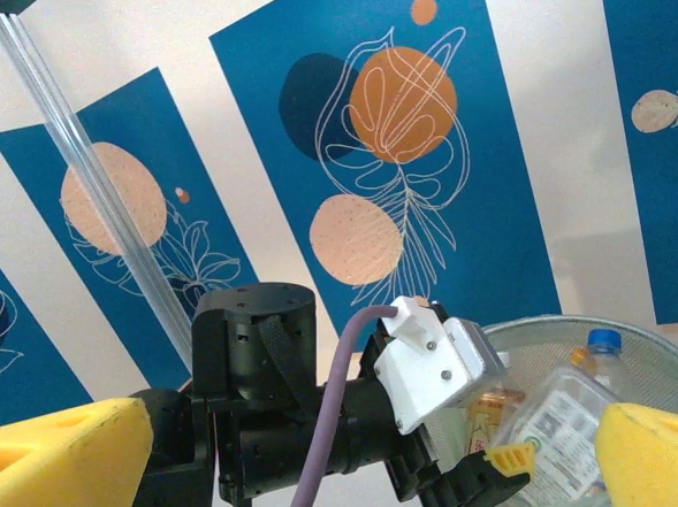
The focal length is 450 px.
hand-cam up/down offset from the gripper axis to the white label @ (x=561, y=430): down: 0.216 metres
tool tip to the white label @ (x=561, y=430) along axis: 0.198 metres
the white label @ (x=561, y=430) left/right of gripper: right
